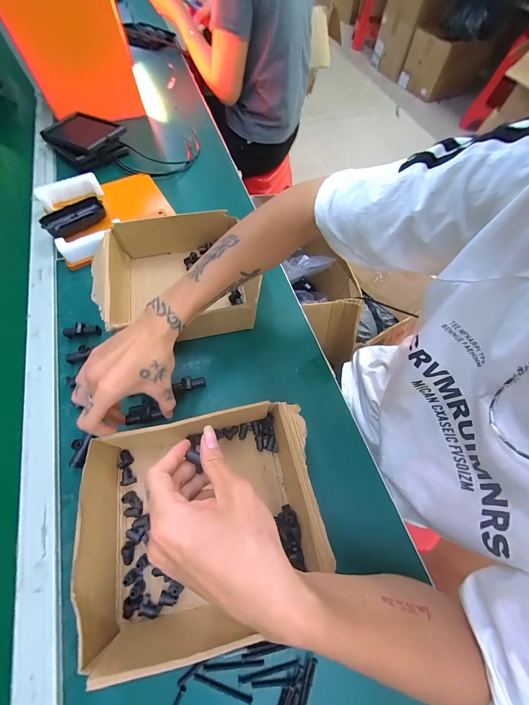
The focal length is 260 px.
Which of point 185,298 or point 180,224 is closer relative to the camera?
point 185,298

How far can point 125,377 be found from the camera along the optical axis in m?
0.263

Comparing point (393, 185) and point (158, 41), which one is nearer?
point (393, 185)

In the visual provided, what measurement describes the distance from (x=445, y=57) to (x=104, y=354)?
8.472 ft

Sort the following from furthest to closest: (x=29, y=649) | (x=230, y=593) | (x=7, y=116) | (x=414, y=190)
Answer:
(x=7, y=116)
(x=29, y=649)
(x=414, y=190)
(x=230, y=593)

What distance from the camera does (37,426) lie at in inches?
13.92

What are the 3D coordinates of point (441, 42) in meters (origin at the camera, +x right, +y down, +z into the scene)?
(1.055, -1.847, 1.539)

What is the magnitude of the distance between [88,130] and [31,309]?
490 mm

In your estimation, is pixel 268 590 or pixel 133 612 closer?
pixel 268 590

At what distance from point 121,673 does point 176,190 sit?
0.766 metres

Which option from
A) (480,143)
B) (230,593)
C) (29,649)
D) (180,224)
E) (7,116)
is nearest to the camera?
(230,593)

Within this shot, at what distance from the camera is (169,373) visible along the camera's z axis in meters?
0.297

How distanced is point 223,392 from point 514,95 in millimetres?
1891

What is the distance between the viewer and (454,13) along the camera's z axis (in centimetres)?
155.8

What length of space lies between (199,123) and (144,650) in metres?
0.961

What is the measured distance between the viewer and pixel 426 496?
329mm

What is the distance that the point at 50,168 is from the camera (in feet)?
1.995

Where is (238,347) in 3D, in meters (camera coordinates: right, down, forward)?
(-0.042, -0.009, 0.418)

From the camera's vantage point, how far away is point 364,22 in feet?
5.368

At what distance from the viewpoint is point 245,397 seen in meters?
0.400

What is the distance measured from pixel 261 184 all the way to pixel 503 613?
1214 millimetres

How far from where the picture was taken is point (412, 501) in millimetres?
345

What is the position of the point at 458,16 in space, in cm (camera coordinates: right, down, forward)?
(115.9, -201.2, 154.5)
